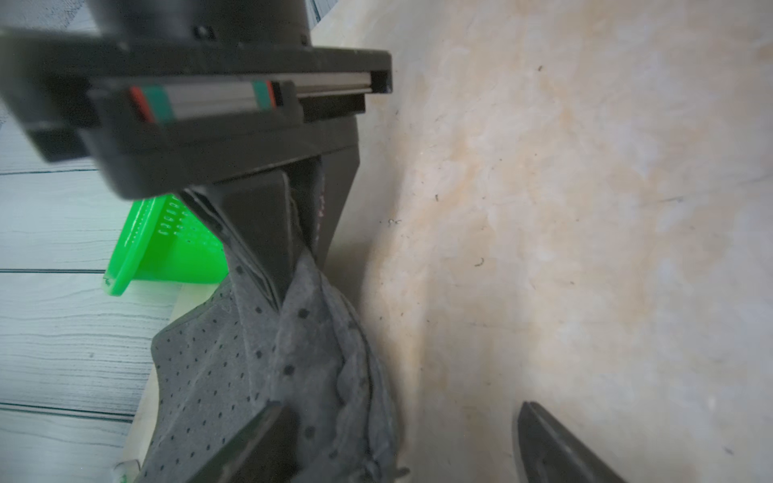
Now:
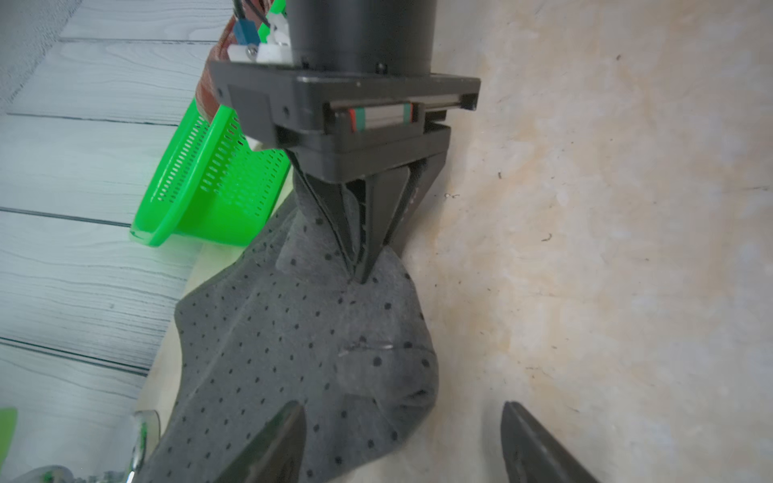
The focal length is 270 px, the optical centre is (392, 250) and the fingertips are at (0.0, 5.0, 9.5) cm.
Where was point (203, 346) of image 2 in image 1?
[177, 384]
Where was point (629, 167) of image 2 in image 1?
[553, 182]
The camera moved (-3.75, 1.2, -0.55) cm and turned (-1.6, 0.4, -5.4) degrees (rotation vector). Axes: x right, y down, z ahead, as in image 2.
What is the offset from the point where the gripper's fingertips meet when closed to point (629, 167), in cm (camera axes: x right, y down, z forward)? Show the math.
Same point in image 1: (553, 182)
Lens distortion: small
With the camera's turn undone = (553, 182) rotated by (1.6, -0.4, 5.4) degrees = (558, 190)
Parallax in x = 558 - 629 = -71 px
Pixels from centre = 558 - 392 = 166 px
Depth = (focal length · move right - pixels from centre · move ahead) / parallax = (270 · (-3.75) - 166 · (-0.55)) / (-71) = (-1012.5 - (-91.3)) / (-71) = -921.2 / (-71) = 13.0 cm
Right of the camera ≈ 11.5 cm
Down from the camera ≈ -3.8 cm
Offset = (right, down, depth) - fingertips = (11.5, -3.8, 13.0) - (0.0, 5.0, 9.5) = (11.5, -8.8, 3.5) cm
Between the fingers? no
